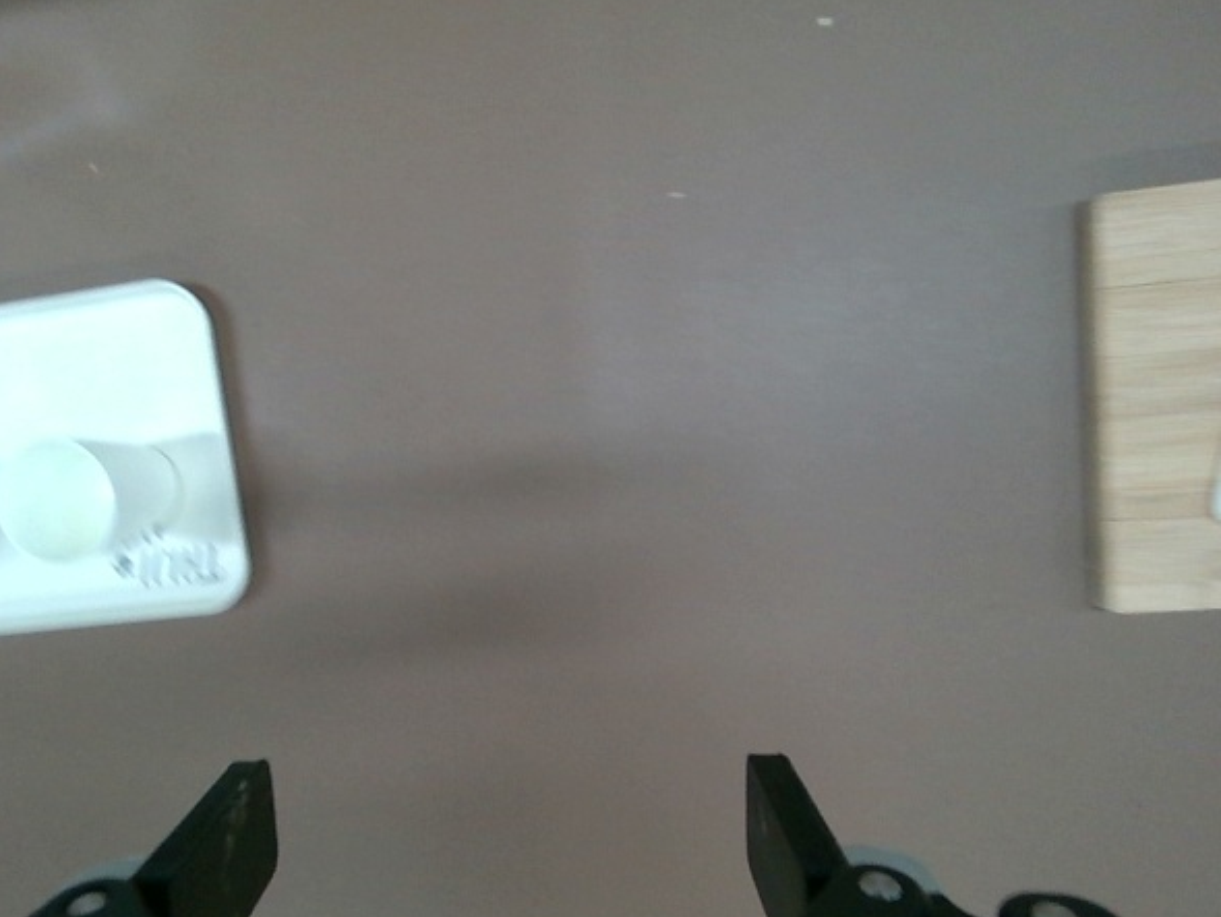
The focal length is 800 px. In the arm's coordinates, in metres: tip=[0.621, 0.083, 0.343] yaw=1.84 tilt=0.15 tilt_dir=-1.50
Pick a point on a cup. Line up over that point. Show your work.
Cup: pixel (69, 497)
Going straight down, the gripper lands at: (622, 526)
Offset right in the image ≈ -0.320 m
Offset up in the image ≈ 0.027 m
Image right, in the arm's axes = (cos(yaw), sin(yaw)) = (cos(1.84), sin(1.84)) = (-0.266, 0.964)
Image up, in the arm's axes = (-sin(yaw), cos(yaw)) = (-0.964, -0.266)
Move = offset right · image right + offset up · image up = -0.320 · (-0.266, 0.964) + 0.027 · (-0.964, -0.266) = (0.059, -0.316) m
Goal = tip + move = (0.621, 0.083) + (0.059, -0.316) = (0.680, -0.233) m
Length of the move = √(0.059² + (-0.316)²) = 0.321 m
Lined up already (within 0.02 m)? 0.321 ≥ 0.02, so no
